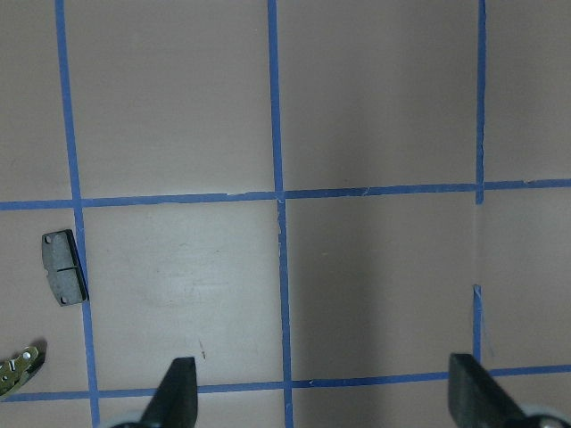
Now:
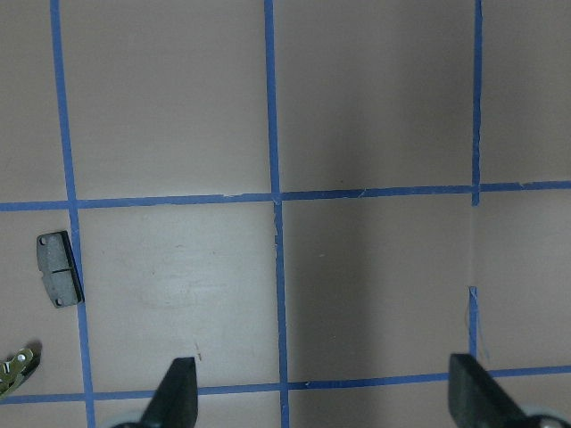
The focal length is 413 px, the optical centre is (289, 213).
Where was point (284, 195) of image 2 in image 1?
[287, 194]
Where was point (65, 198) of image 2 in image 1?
[70, 197]
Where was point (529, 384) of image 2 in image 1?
[534, 383]
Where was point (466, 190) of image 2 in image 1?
[470, 188]
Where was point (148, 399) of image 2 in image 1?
[149, 398]
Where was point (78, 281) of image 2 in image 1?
[82, 279]
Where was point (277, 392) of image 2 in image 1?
[281, 391]
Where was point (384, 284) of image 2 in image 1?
[388, 283]
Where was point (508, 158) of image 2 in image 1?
[512, 156]
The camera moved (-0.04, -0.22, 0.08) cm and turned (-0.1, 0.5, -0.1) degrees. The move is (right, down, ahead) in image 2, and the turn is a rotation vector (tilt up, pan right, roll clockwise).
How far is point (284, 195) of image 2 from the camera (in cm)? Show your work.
Same point in image 1: (287, 194)
Lens distortion: small
With the camera's turn undone = (287, 194) rotated by (0.1, -0.5, 0.1) degrees = (283, 193)
Parallax in y = 193 − 195 = -2 px, too small to triangulate
Estimated depth ≈ 49.2 cm
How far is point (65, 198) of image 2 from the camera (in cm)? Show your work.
Same point in image 1: (70, 197)
Lens distortion: small
With the camera's turn undone = (70, 197) rotated by (0.1, -0.5, 0.1) degrees = (65, 196)
Parallax in y = 196 − 198 = -2 px, too small to triangulate
Estimated depth ≈ 48.1 cm
